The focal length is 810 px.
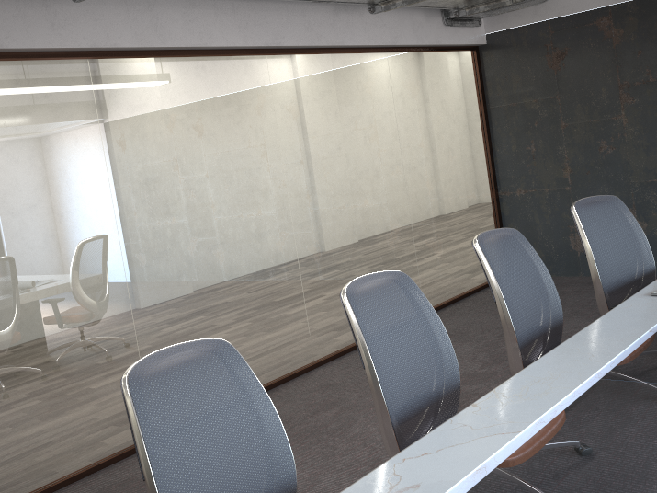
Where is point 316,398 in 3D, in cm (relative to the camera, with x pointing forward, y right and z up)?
(553, -8, -102)

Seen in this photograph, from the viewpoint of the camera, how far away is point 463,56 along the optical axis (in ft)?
26.8

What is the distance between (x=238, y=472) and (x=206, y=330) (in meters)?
3.24

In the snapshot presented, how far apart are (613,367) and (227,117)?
139 inches

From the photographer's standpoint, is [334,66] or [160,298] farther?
[334,66]

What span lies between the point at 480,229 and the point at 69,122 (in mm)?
4714

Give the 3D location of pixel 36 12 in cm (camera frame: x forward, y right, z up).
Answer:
(445, -162, 129)

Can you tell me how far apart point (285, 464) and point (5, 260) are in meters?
2.63

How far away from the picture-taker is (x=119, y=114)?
5.00m

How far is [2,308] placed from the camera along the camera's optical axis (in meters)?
4.39

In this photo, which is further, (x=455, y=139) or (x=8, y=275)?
(x=455, y=139)

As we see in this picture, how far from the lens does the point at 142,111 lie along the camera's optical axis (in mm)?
5133

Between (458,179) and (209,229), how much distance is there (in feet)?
10.8

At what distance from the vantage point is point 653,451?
7.14ft

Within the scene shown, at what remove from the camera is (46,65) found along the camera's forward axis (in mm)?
4624

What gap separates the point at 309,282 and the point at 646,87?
366 centimetres

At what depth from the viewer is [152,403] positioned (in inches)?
85.8

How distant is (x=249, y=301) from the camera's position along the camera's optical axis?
579 cm

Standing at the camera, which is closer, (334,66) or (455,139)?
(334,66)

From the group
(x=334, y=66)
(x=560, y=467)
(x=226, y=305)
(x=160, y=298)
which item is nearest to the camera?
(x=560, y=467)

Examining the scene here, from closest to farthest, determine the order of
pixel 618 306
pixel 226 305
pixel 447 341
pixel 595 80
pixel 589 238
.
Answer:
1. pixel 447 341
2. pixel 618 306
3. pixel 589 238
4. pixel 226 305
5. pixel 595 80

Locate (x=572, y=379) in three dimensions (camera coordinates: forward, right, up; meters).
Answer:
(2.82, 0.84, -0.45)

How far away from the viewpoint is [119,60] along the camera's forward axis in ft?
16.4
